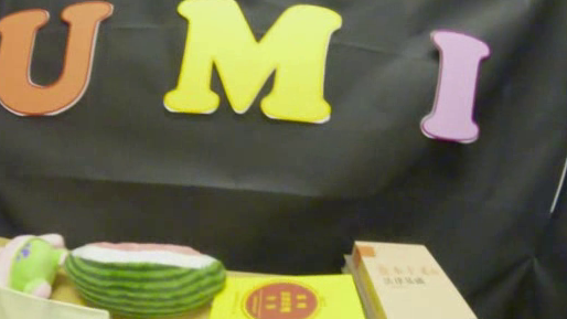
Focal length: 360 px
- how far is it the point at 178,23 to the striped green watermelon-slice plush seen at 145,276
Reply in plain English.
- Between the point at 178,23 and the striped green watermelon-slice plush seen at 145,276, the distance is 0.589 m.
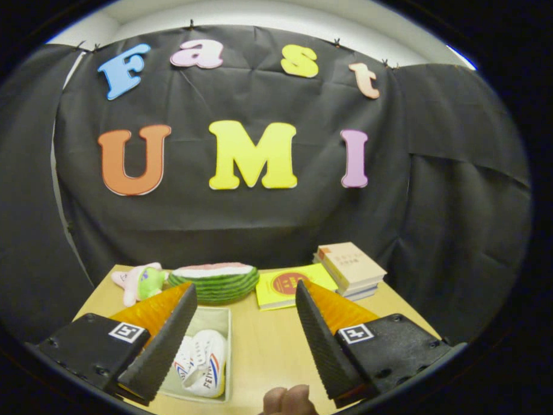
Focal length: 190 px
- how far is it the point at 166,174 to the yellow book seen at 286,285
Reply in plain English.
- Between the point at 166,174 and the yellow book seen at 286,285, the distance is 0.637 m.
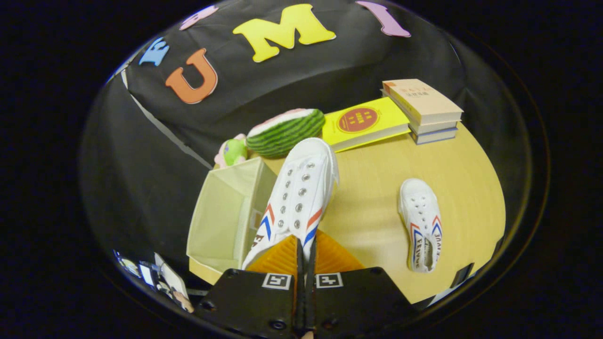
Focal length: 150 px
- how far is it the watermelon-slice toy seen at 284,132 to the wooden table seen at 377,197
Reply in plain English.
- Between the watermelon-slice toy seen at 284,132 and the wooden table seen at 377,197, the distance is 0.333 m.
